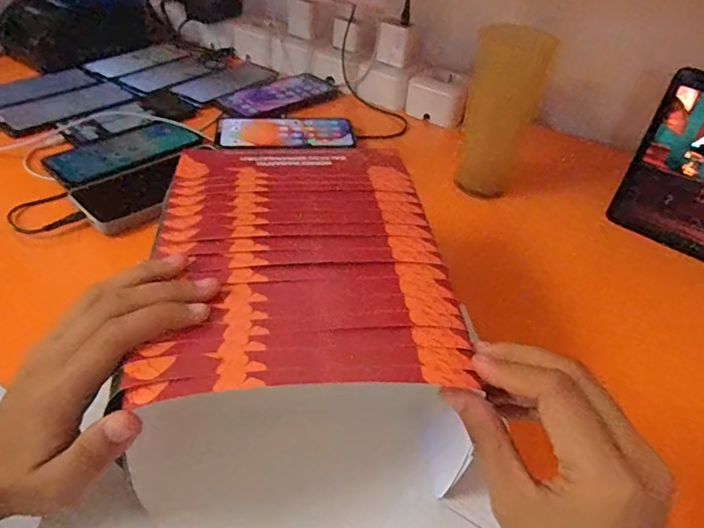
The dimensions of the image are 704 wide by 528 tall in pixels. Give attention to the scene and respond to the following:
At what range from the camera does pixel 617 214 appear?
564 mm

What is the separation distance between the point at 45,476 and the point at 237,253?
5.56 inches

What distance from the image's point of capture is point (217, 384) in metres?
0.232

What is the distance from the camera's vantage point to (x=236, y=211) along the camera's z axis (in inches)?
13.08

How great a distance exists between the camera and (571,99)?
2.379ft

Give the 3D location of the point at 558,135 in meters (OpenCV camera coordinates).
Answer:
(0.285, -0.179, 0.738)

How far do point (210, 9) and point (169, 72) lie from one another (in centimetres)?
14.2

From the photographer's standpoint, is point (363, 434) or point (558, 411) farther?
point (363, 434)

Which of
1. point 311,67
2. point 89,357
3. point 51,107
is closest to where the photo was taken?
point 89,357

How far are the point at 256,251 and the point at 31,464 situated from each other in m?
0.150

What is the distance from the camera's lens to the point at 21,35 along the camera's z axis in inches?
31.36

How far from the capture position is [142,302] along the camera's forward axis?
255 mm

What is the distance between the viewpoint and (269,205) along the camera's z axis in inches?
13.47

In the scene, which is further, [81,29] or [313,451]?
[81,29]

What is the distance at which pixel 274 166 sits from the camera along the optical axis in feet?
1.266

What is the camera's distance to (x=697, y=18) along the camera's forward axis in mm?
617

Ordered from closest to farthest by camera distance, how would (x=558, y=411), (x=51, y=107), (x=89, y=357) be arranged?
(x=558, y=411) < (x=89, y=357) < (x=51, y=107)

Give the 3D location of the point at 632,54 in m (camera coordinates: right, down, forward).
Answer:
(0.353, -0.265, 0.668)

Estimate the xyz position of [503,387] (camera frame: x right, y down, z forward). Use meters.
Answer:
(0.067, 0.055, 0.240)

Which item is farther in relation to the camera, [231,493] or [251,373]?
[231,493]

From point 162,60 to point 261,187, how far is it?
22.71 inches

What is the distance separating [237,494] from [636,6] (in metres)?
0.688

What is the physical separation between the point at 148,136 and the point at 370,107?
311 millimetres
